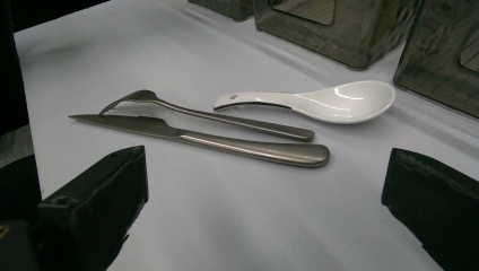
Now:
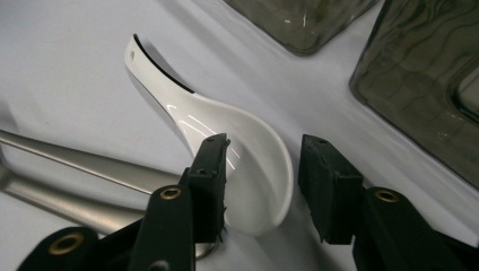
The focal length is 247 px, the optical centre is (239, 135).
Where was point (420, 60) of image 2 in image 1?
[436, 49]
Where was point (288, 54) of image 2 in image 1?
[349, 70]
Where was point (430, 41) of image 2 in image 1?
[439, 37]
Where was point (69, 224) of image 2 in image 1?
[222, 156]
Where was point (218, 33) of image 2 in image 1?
[300, 62]
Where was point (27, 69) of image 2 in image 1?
[173, 84]
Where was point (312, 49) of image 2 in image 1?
[365, 65]
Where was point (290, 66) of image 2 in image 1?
[352, 75]
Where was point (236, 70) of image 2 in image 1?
[317, 78]
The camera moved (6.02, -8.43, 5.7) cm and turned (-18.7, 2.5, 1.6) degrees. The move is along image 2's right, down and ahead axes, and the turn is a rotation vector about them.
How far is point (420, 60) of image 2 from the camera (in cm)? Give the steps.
Same point in image 1: (436, 49)
Lens distortion: small
With the camera's turn undone = (436, 49) rotated by (18.7, -2.5, -1.6) degrees = (451, -58)
Parallax in y = -58 - 60 = -118 px
Pixels from centre = -58 - 135 = -193 px
Depth = (focal length * move down - pixels from centre * move ahead) / parallax = (247 * (-8.43) - (-193) * 5.7) / (-118) = (-2082.21 - (-1100.1)) / (-118) = -982.11 / (-118) = 8.3 cm
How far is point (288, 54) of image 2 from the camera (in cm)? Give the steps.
Same point in image 1: (349, 70)
Lens distortion: small
With the camera's turn undone = (349, 70) rotated by (18.7, -2.5, -1.6) degrees = (349, -29)
Parallax in y = -29 - 54 = -83 px
Pixels from centre = -29 - 135 = -164 px
Depth = (focal length * move down - pixels from centre * move ahead) / parallax = (247 * (-8.43) - (-164) * 5.7) / (-83) = (-2082.21 - (-934.8)) / (-83) = -1147.41 / (-83) = 13.8 cm
